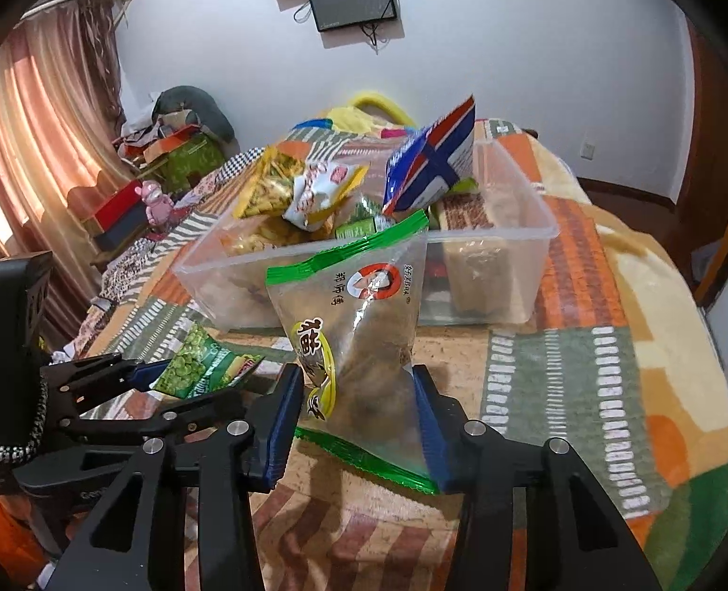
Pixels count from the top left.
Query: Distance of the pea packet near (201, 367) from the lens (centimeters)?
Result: 15.3
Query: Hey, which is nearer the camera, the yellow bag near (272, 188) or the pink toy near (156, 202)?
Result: yellow bag
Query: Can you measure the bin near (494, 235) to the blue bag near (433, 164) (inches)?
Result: 2.6
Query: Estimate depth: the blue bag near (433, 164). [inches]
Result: 6.4
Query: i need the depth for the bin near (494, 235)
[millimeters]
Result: 125
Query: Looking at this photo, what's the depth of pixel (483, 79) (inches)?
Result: 42.4
